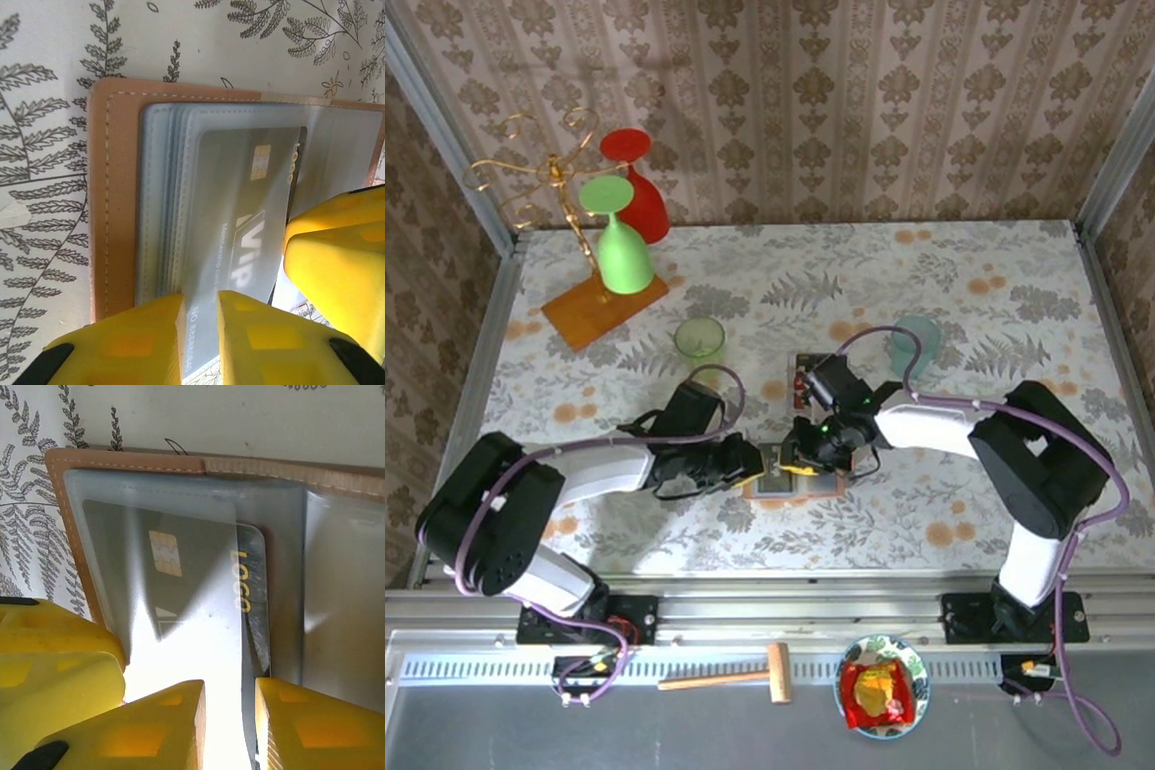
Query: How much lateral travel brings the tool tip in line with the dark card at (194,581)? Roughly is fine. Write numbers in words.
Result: Left one centimetre.
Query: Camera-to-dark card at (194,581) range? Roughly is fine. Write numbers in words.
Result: Nine centimetres.
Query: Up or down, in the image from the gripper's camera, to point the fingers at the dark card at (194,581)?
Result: Up.
